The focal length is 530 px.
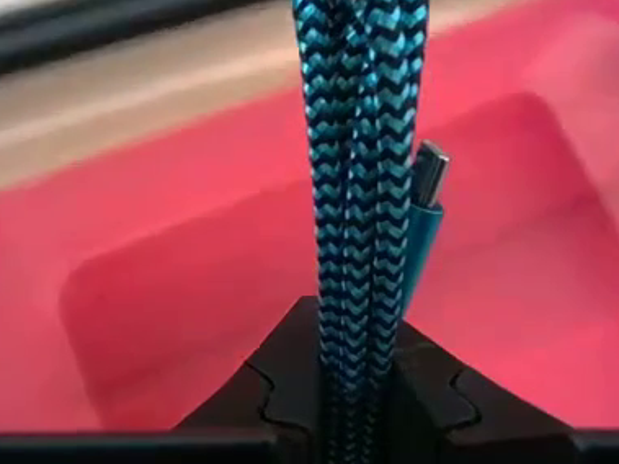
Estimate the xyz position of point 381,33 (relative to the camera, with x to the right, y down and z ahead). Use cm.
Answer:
(0.8, -2.3, 6.2)

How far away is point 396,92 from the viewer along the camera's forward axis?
0.210ft

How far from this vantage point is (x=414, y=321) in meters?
0.22

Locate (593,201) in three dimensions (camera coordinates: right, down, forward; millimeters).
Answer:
(127, -14, 240)

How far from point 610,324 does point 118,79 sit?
237 mm

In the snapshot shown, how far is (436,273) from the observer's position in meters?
0.23

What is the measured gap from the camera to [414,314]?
0.724 ft

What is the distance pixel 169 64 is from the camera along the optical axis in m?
0.23

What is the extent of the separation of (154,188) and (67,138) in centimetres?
4.5

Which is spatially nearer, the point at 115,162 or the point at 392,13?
the point at 392,13

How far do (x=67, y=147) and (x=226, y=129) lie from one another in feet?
0.22

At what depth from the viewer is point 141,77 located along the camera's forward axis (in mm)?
229

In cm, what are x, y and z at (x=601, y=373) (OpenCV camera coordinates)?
(12.2, 5.9, 22.4)

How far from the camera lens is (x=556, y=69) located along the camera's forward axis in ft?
0.83

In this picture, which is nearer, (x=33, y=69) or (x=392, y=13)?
(x=392, y=13)

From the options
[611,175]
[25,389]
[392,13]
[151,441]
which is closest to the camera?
[151,441]

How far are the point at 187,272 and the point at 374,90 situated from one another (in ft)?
0.54

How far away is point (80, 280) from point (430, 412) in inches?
7.18

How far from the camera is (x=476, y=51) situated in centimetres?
24.9

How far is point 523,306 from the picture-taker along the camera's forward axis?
226 millimetres

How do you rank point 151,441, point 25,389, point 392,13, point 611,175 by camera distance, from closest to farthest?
point 151,441, point 392,13, point 25,389, point 611,175

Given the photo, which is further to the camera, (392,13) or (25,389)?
(25,389)
